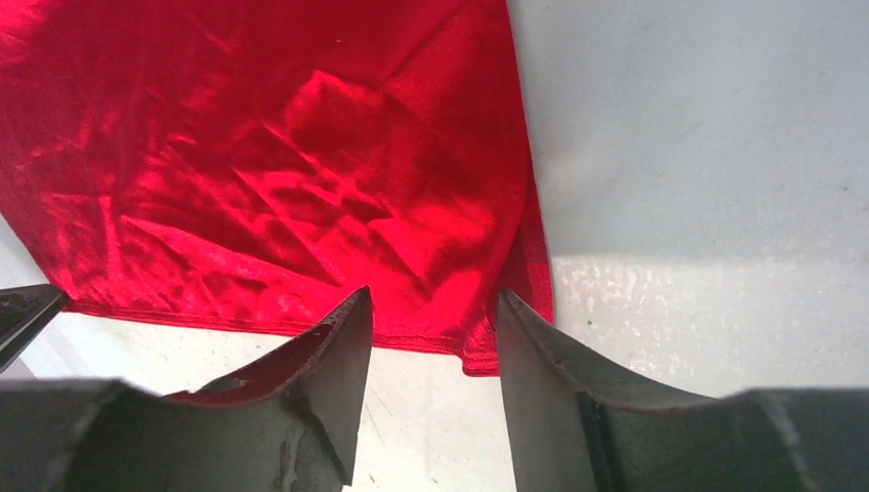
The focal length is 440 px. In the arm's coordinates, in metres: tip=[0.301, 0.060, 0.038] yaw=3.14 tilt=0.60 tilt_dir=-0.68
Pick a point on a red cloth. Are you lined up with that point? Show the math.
Red cloth: at (263, 149)
Going straight down, the gripper lands at: (469, 255)
Error right in the image ≈ -0.100 m
Error up in the image ≈ 0.029 m
Image right, in the arm's axes = (cos(yaw), sin(yaw)) = (cos(3.14), sin(3.14)) = (-1.000, 0.002)
Image up, in the arm's axes = (-sin(yaw), cos(yaw)) = (-0.002, -1.000)
Move = error right * image right + error up * image up = -0.100 * (-1.000, 0.002) + 0.029 * (-0.002, -1.000) = (0.100, -0.029) m
Target = tip + move = (0.301, 0.060) + (0.100, -0.029) = (0.401, 0.031) m
Length of the move = sqrt(0.100^2 + (-0.029)^2) = 0.104 m
Lined up (within 0.02 m)? 0.104 >= 0.02, so no
